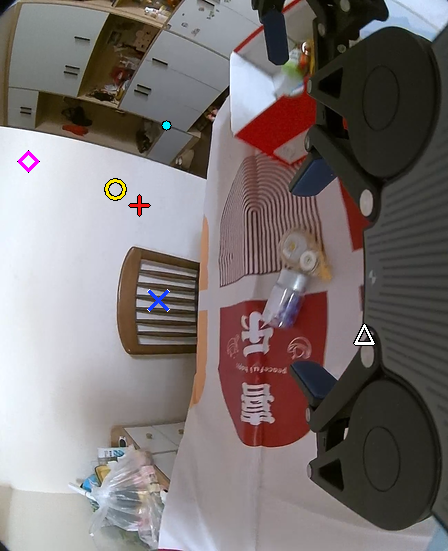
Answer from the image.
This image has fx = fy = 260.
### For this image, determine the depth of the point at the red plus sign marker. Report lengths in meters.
The depth at the point at the red plus sign marker is 1.142m.

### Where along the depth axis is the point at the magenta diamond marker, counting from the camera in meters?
The z-distance from the camera to the point at the magenta diamond marker is 0.816m.

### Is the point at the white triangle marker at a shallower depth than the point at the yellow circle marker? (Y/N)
Y

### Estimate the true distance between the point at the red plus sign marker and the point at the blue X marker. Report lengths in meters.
Between the point at the red plus sign marker and the point at the blue X marker, the distance is 0.460m.

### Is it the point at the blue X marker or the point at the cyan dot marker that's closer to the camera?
Looking at the point at the blue X marker and the point at the cyan dot marker, what sits nearer the lens is the point at the blue X marker.

